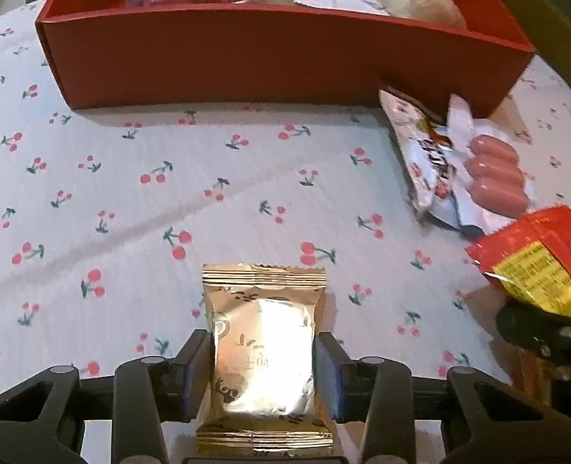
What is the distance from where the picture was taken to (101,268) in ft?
0.60

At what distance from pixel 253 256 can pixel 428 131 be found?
0.439 ft

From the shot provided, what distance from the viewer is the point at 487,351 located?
192 mm

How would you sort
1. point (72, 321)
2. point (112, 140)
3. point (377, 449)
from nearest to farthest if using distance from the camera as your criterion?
point (377, 449), point (72, 321), point (112, 140)

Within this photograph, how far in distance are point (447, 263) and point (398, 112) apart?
90mm

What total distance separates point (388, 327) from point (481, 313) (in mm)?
55

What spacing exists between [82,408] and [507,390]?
0.10 m

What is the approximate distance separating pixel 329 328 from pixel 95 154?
6.08 inches

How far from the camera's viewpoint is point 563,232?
167 mm

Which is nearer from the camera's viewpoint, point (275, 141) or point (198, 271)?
point (198, 271)

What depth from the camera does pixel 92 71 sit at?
201 millimetres

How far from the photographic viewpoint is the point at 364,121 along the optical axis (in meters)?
0.25

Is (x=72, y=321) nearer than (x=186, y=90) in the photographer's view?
Yes

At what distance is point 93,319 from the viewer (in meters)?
0.17

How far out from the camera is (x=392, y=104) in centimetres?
22.6

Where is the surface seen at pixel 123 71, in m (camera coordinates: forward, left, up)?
(0.205, 0.088, 0.088)

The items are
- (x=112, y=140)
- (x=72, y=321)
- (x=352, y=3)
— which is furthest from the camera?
(x=352, y=3)

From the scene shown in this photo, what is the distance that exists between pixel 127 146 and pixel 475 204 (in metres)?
0.20

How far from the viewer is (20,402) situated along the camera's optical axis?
0.07 meters

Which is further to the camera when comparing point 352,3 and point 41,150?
point 352,3

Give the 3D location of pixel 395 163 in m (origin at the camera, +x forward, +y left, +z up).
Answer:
(0.236, -0.064, 0.040)

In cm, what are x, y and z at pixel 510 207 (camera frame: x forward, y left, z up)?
(22.0, -13.2, 1.5)

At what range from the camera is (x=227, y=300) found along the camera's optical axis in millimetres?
160
